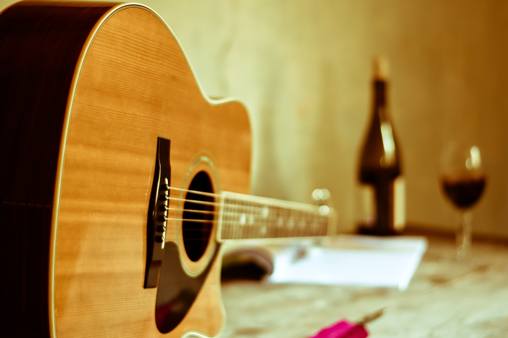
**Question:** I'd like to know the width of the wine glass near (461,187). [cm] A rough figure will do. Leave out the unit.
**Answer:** 8

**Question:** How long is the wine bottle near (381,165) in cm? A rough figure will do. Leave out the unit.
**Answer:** 36

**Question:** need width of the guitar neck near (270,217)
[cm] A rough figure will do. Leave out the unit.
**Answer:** 6

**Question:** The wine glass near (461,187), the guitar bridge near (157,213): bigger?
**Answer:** wine glass

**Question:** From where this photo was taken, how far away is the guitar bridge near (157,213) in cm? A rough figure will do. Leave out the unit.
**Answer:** 72

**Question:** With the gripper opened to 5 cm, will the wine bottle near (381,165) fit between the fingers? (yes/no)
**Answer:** no

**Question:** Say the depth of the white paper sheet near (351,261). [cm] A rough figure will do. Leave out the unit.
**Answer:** 112

